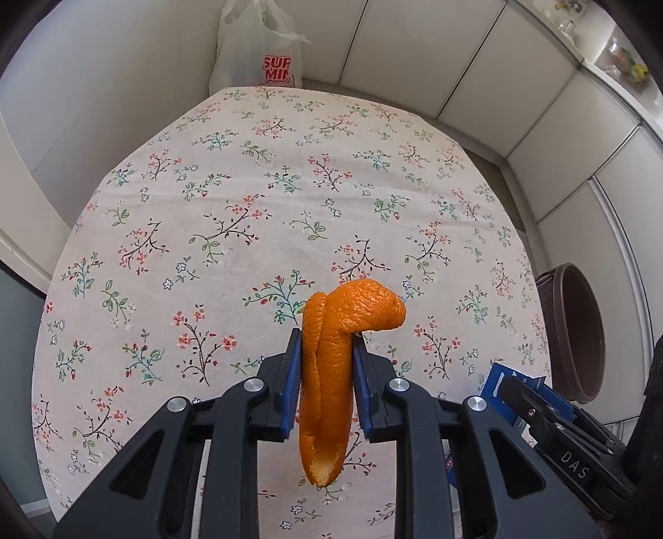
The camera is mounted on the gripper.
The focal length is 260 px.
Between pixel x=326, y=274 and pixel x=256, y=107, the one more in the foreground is pixel x=326, y=274.
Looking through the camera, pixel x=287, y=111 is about 312 millimetres away.
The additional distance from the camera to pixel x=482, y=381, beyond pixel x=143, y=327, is 47 millimetres.
